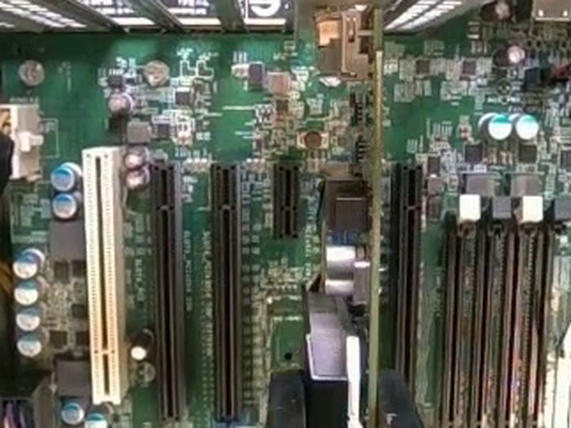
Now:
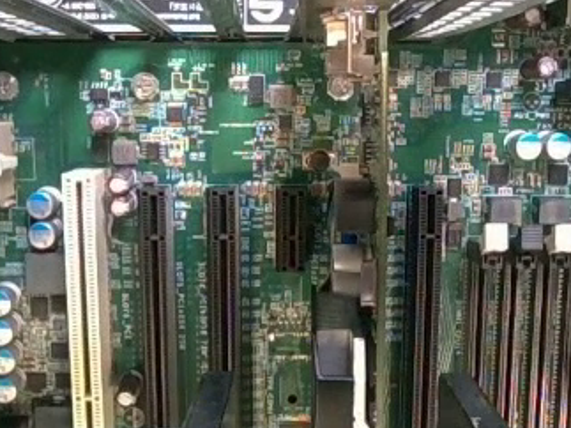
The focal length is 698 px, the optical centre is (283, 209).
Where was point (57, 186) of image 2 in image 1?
[78, 162]
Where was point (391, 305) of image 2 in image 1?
[377, 270]
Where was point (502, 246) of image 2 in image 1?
[475, 216]
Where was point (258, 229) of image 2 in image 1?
[258, 201]
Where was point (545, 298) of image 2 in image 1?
[516, 264]
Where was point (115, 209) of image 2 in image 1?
[130, 183]
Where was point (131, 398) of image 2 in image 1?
[143, 353]
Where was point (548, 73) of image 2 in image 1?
[517, 61]
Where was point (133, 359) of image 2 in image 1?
[145, 319]
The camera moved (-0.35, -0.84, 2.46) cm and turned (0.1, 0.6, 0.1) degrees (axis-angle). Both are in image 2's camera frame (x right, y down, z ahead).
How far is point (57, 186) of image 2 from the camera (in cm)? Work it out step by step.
In image 1: (78, 162)
Lens distortion: small
With the camera's turn undone = (78, 162) rotated by (-0.1, -0.6, -0.1) degrees = (70, 163)
Disparity in y = 163 - 186 = -23 px
Pixels from centre = 163 - 209 = -46 px
Depth = (focal length * move down - pixels from centre * move ahead) / disparity = (698 * (-0.84) - (-46) * 2.46) / (-23) = (-586.32 - (-113.16)) / (-23) = -473.16 / (-23) = 20.6 cm
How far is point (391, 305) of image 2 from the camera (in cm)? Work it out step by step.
In image 1: (377, 270)
Lens distortion: small
With the camera's turn undone = (377, 270) rotated by (-0.1, -0.6, -0.1) degrees = (370, 271)
Disparity in y = 271 - 305 = -34 px
Pixels from centre = 271 - 209 = 62 px
Depth = (focal length * move down - pixels from centre * move ahead) / disparity = (698 * (-0.84) - 62 * 2.46) / (-34) = (-586.32 - 152.52) / (-34) = -738.84 / (-34) = 21.7 cm
